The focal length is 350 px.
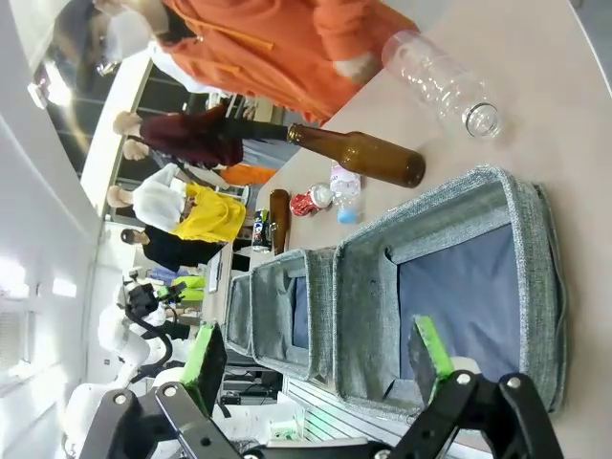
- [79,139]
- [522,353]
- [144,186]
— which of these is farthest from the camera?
[79,139]

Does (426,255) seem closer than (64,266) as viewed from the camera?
Yes

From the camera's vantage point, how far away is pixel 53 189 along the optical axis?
2.94 meters

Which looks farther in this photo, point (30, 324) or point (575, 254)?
point (30, 324)

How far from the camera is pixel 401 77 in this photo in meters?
0.51

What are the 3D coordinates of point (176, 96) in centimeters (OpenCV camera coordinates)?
(-229.8, -247.1, 546.1)

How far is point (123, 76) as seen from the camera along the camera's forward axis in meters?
5.18

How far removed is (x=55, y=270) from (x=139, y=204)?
208.8cm

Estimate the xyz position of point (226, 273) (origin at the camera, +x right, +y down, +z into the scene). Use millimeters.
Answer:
(-593, 270, 2489)

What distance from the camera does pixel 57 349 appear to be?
3.27 metres

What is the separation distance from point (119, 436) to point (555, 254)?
0.32 m

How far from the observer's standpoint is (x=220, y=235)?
106.70 inches

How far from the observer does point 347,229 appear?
0.64 m

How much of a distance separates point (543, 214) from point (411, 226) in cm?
16.4

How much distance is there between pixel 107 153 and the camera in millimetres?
4987

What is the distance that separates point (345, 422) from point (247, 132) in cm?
179.7

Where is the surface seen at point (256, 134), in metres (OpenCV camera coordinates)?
(-0.317, -0.645, 2.112)

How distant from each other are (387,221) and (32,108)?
3133 millimetres

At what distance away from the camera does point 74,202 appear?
3.71 metres

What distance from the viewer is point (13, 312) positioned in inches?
85.99

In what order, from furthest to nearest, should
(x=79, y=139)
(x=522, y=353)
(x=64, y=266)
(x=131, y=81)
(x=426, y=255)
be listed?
(x=131, y=81), (x=79, y=139), (x=64, y=266), (x=426, y=255), (x=522, y=353)

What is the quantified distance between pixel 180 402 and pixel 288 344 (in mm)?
714

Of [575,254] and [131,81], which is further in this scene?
[131,81]
